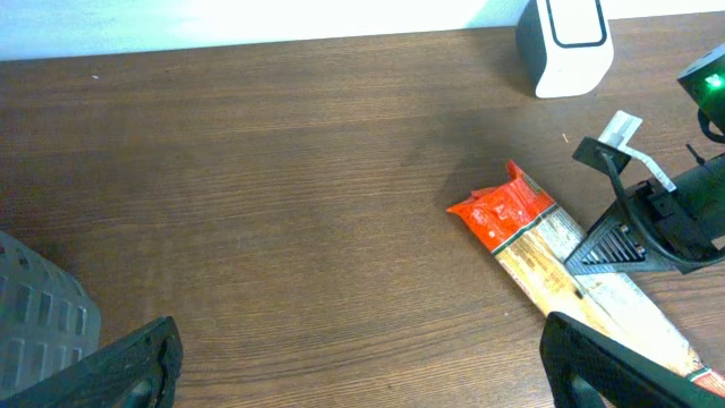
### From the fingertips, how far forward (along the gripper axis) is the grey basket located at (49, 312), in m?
It's 0.127 m.

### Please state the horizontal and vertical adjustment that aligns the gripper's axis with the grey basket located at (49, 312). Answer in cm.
Aligning the claw with the grey basket located at (49, 312) in the gripper's frame takes 22.3 cm to the left and 11.0 cm down.

